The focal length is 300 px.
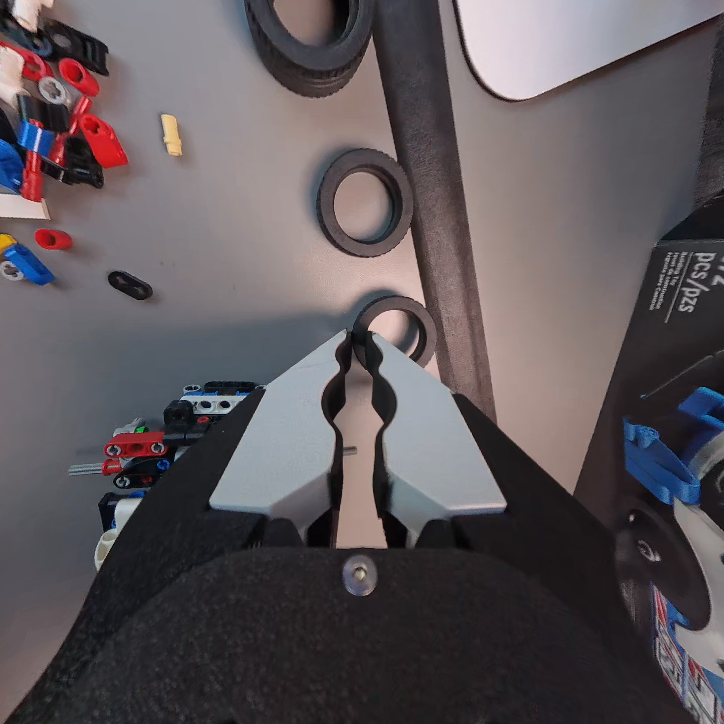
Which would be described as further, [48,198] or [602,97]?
[602,97]

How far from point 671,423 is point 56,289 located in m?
0.324

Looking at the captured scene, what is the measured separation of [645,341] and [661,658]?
0.663ft

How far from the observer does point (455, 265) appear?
163mm

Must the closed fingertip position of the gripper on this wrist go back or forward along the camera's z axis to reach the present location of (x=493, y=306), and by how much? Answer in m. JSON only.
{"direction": "forward", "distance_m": 0.025}

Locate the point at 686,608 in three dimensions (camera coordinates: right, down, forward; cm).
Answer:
(19.0, 14.4, 17.8)

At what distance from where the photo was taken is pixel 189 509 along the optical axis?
2.46 inches

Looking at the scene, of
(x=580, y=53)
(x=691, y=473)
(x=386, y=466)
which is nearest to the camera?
(x=386, y=466)

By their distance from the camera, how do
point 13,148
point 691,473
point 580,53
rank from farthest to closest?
point 691,473 → point 580,53 → point 13,148

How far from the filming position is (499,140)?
0.482ft

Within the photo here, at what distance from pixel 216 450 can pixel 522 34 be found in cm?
20.2

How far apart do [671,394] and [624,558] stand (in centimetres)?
12.2

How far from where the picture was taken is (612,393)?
0.711ft

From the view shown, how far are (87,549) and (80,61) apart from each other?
224 millimetres

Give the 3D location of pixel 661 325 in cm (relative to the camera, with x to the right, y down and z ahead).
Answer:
(18.3, -2.2, 18.5)

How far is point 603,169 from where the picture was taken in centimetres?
16.4

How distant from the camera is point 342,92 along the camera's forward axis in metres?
0.126

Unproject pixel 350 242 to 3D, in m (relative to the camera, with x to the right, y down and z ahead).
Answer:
(-0.005, -0.052, 0.133)

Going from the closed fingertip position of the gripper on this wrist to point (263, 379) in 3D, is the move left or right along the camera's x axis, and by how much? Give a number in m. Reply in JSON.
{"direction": "left", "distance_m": 0.052}

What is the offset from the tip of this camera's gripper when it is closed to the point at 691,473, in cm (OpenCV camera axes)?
(18.8, 7.8, 2.1)

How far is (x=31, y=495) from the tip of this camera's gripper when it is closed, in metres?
0.185

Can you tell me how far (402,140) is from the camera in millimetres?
138

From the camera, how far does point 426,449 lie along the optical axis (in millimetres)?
76

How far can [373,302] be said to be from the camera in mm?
152

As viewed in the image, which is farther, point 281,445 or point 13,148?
point 13,148

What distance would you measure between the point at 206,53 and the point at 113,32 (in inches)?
1.17

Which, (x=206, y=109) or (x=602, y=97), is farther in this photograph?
(x=602, y=97)
